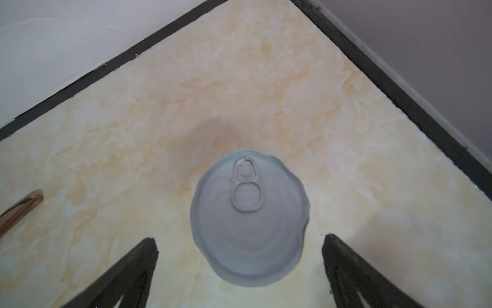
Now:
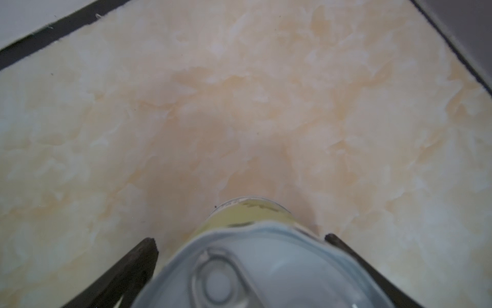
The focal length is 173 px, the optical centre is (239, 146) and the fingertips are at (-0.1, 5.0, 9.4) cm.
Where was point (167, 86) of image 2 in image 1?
[177, 90]
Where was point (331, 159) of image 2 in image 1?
[274, 121]
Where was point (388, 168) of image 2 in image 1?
[308, 123]
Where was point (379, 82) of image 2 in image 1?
[301, 76]
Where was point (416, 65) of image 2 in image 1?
[323, 64]
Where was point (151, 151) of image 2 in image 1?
[169, 126]
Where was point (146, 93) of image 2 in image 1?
[165, 95]
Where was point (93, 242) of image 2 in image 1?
[138, 179]
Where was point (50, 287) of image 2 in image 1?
[114, 205]
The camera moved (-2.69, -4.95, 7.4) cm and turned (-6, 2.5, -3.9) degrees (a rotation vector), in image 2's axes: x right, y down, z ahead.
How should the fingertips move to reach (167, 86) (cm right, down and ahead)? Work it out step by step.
Match in image 1: (177, 90)
Lens distortion: small, but non-square pixels can throw off triangulation
Depth ≈ 12.1 cm
Right of the camera ≈ -5.0 cm
Down from the camera ≈ -3.9 cm
From the fingertips = (right, down, depth) - fingertips = (-5.0, -3.9, 12.1) - (-0.1, 5.0, 9.4) = (-4.9, -8.9, 2.7) cm
Between the fingers? no
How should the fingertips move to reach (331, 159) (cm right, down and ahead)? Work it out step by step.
Match in image 1: (274, 121)
Lens distortion: small
With the camera's turn undone = (274, 121) rotated by (6, -2.5, 3.9) degrees = (269, 105)
Disparity in x = 269 - 331 = -62 px
Pixels from centre = 269 - 239 = 30 px
Depth = (focal length × move right - pixels from centre × move ahead) / disparity = (173 × (-2.69) - 30 × 7.4) / (-62) = (-465.37 - 222) / (-62) = -687.37 / (-62) = 11.1 cm
Right of the camera = (x - centre x) × depth / focal length = (331 - 239) × 11.1 / 173 = 5.9 cm
Down from the camera = (y - centre y) × depth / focal length = (159 - 146) × 11.1 / 173 = 0.8 cm
From the fingertips = (right, down, depth) - fingertips = (5.9, 0.8, 11.1) - (-0.1, 5.0, 9.4) = (6.0, -4.2, 1.7) cm
Between the fingers? no
